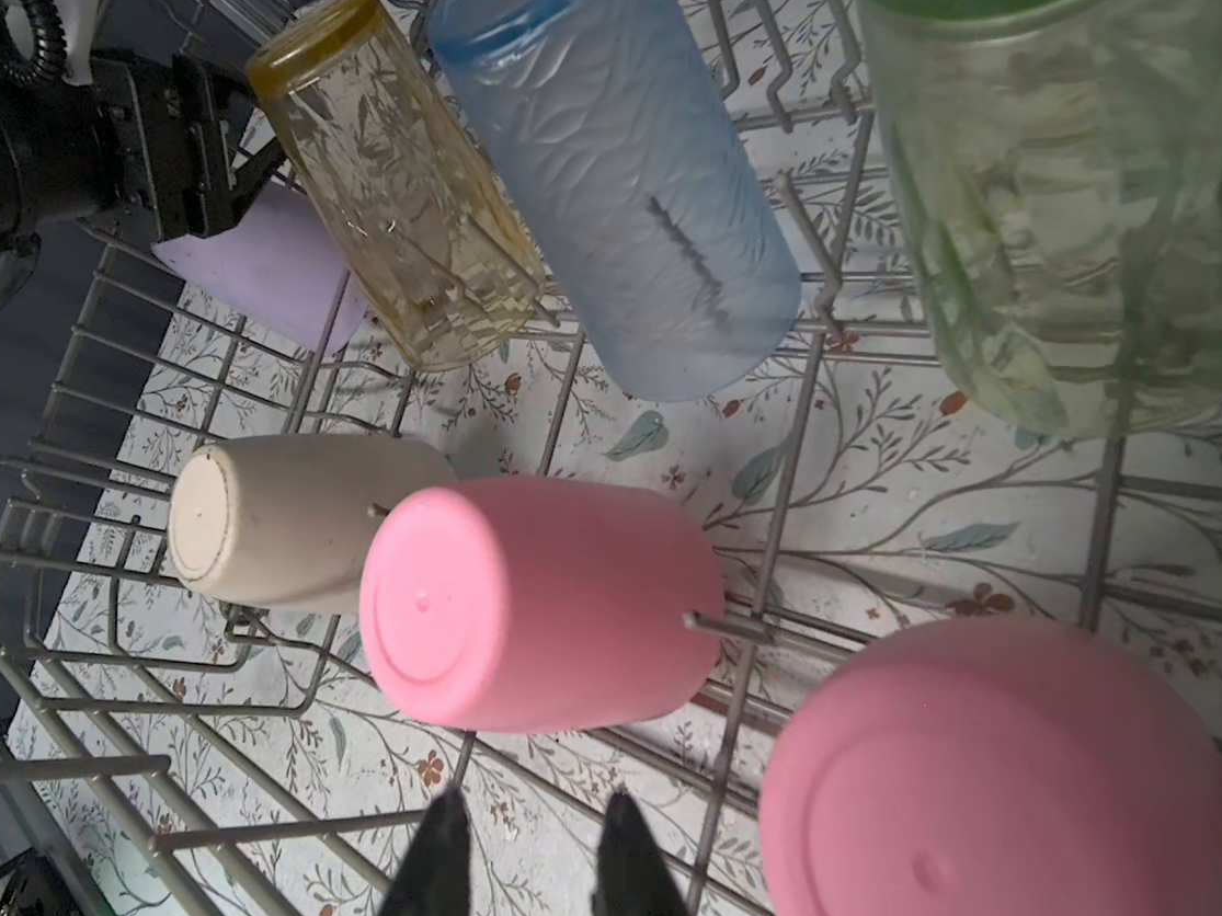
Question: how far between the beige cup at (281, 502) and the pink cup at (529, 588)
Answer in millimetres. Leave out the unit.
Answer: 129

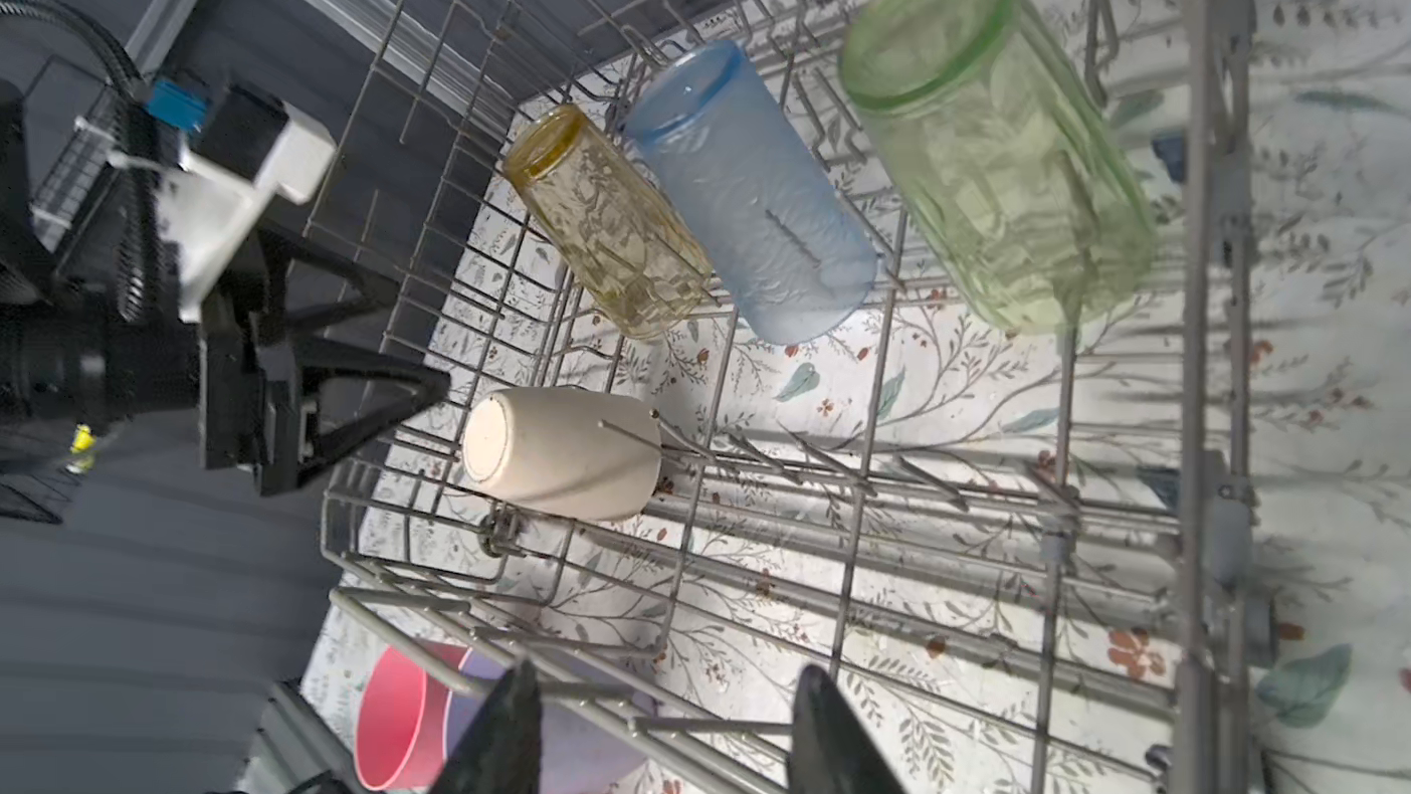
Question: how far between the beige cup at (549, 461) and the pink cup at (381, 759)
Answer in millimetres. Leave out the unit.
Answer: 228

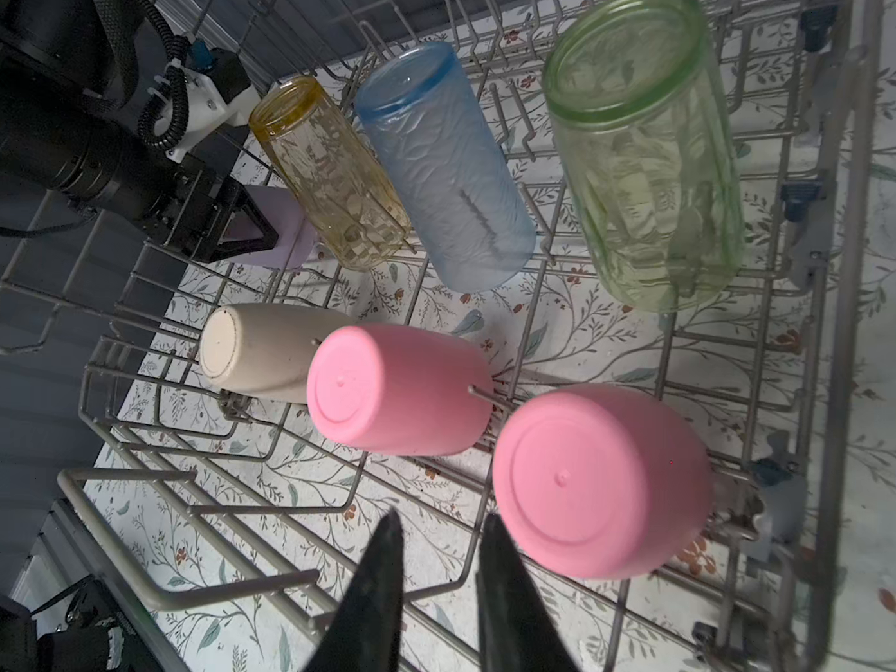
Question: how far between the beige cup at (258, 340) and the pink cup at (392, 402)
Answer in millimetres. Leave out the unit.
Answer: 130

